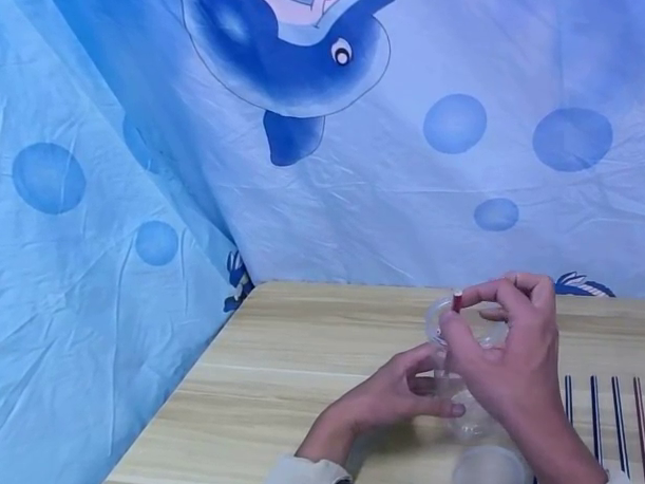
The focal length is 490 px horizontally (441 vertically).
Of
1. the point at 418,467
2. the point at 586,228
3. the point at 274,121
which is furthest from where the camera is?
the point at 274,121

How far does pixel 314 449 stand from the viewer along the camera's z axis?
0.447 m

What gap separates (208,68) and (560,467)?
57.6cm

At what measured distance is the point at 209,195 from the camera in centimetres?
82.5

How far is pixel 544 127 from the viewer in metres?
0.518

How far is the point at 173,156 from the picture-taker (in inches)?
30.23

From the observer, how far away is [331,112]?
0.592m

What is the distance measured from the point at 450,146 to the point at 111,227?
15.51 inches

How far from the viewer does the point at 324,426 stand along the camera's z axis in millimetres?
466

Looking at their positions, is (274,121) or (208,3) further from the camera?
(274,121)

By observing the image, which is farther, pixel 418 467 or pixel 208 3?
pixel 208 3

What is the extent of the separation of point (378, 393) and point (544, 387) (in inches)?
8.06

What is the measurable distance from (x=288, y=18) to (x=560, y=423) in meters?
0.496

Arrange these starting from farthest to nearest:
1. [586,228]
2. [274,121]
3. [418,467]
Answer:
[274,121]
[586,228]
[418,467]

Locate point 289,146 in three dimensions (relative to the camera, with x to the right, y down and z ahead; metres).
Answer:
(-0.035, -0.129, 0.651)

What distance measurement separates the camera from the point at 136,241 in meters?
0.668

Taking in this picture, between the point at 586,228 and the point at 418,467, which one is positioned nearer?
the point at 418,467

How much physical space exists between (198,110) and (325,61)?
0.608 ft

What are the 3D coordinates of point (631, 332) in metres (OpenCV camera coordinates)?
(0.391, 0.129, 0.550)

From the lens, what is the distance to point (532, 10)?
1.431ft

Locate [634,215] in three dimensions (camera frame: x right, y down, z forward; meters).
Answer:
(0.376, -0.040, 0.531)

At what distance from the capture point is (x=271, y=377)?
2.166 ft

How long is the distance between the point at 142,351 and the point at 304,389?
0.203 meters
